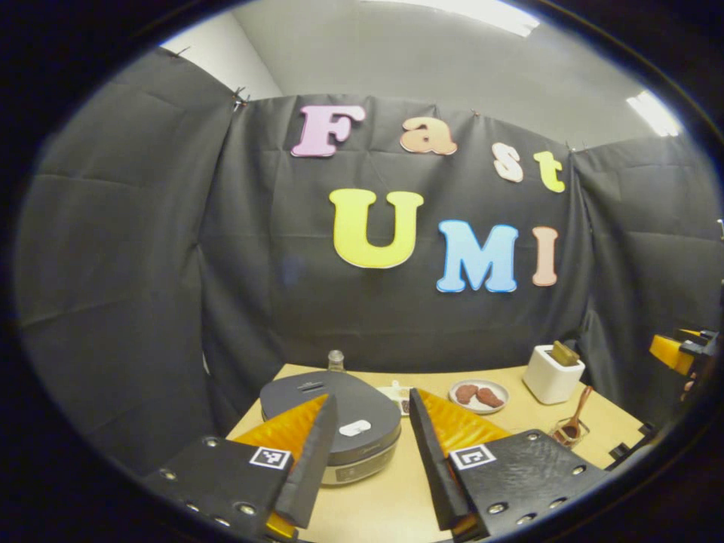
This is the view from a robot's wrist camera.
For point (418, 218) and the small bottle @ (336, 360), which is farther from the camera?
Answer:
point (418, 218)
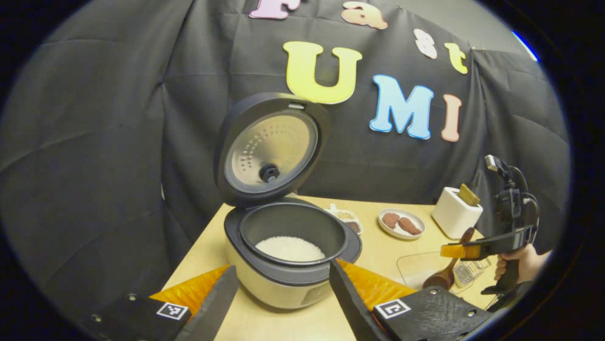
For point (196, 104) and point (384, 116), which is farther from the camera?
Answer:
point (384, 116)
